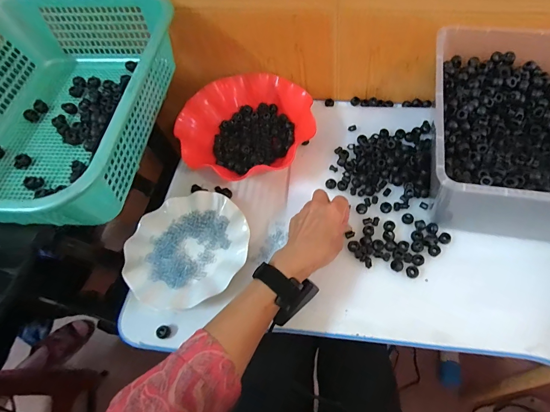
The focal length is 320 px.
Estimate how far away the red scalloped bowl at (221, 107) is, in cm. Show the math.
Opposite edges: (173, 127), (316, 127)
Actual size ≈ 24.8 cm
Apparent size = 316 - 173 = 143 px
Depth = focal length · actual size / apparent size = 320 · 24.8 / 143 = 55.5 cm
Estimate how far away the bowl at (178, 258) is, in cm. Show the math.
Opposite edges: (123, 250), (248, 250)
Actual size ≈ 18.8 cm
Apparent size = 248 - 123 = 125 px
Depth = focal length · actual size / apparent size = 320 · 18.8 / 125 = 48.1 cm
